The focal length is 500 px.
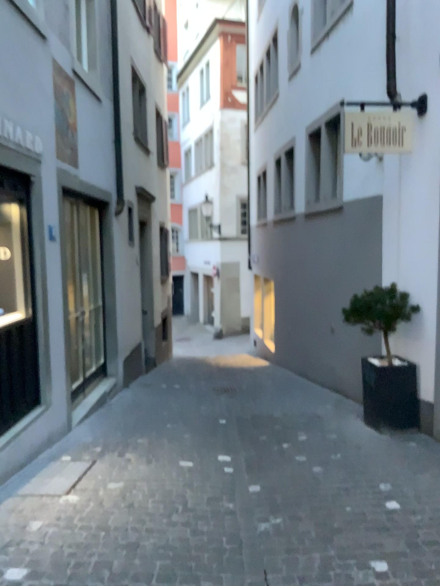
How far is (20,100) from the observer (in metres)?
4.14

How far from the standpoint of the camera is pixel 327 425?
4.96 metres

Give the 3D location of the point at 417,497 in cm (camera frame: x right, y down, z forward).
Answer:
(129, 137, 322)

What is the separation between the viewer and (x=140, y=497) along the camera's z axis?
3.30m

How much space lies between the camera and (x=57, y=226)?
4793 mm

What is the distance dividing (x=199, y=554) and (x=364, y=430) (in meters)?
2.63

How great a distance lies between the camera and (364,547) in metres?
2.62

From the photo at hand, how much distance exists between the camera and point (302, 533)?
280cm

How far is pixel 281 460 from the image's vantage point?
4.06 meters

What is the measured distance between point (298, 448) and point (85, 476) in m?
1.81

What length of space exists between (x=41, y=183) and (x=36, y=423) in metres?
2.14

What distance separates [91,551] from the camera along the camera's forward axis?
259 cm

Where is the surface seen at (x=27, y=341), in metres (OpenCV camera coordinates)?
(-1.67, 0.48, 4.33)

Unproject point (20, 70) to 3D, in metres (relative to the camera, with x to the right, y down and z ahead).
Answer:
(-1.67, -1.82, 4.18)

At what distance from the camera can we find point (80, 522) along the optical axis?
9.59ft

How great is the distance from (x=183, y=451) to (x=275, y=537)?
1.67m
